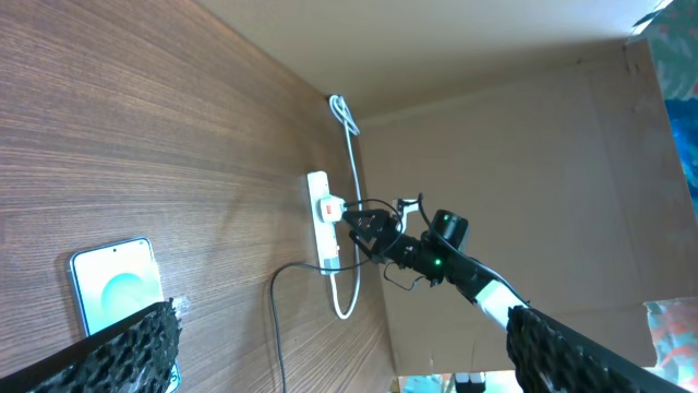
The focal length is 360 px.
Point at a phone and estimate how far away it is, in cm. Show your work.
Pixel: (115, 272)
Edge pixels: (77, 295), (158, 275)
Span in the image = sqrt((158 - 77)**2 + (295 - 275)**2) = 83 px
Physical span ~ 7.0 cm
Depth = focal length * physical span / span in the image = 360 * 7.0 / 83 = 30.4 cm
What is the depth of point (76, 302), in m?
0.27
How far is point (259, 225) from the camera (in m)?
0.52
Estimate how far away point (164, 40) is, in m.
0.40
